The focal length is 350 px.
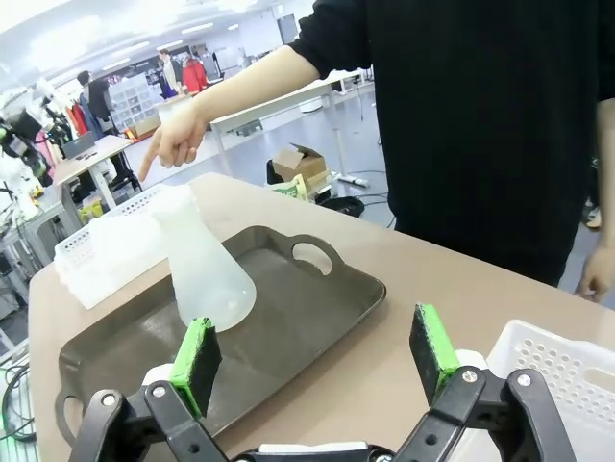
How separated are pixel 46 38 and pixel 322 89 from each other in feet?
16.57

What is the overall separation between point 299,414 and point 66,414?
0.30 metres

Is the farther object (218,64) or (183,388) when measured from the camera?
(218,64)

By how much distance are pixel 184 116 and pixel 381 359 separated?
461 millimetres

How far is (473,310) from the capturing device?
35.1 cm

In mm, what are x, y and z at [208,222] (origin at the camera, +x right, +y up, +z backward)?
(-203, 32, -685)

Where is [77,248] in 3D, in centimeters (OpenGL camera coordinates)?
(-49.9, -2.2, -63.9)

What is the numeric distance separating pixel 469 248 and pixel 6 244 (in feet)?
7.86

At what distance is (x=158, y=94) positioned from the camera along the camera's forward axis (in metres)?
5.43

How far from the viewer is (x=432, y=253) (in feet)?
1.47

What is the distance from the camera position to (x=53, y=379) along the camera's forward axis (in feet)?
1.27

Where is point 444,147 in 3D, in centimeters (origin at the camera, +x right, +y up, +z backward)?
(18.3, 12.2, -43.5)

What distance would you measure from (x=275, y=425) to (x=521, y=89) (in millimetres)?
445

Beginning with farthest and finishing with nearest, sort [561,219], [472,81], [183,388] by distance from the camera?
[561,219]
[472,81]
[183,388]

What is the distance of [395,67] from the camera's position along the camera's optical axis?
0.43 m

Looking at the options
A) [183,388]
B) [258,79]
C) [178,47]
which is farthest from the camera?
[178,47]

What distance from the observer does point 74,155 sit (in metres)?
2.46

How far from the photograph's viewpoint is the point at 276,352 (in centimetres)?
36.6

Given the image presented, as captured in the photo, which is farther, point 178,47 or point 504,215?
point 178,47

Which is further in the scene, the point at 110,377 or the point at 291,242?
the point at 291,242

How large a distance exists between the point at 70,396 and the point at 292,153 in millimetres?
2229

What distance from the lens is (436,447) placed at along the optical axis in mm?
65

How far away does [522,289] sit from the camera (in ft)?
1.15
